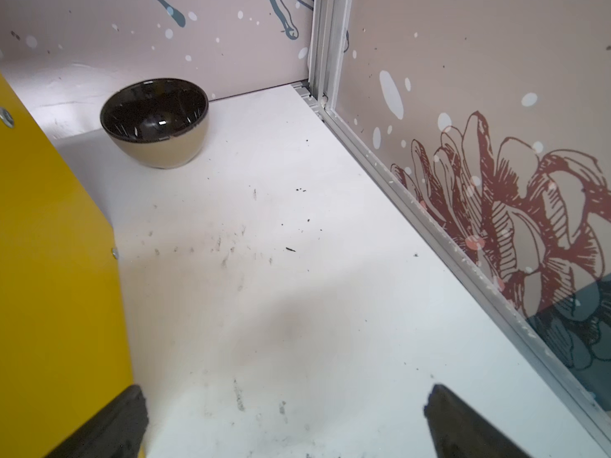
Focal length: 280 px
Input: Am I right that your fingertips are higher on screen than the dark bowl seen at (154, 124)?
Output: no
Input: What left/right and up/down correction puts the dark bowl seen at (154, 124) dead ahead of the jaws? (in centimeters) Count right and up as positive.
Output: [-16.4, +5.4]
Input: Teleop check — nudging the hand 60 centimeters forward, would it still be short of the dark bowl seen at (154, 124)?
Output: no
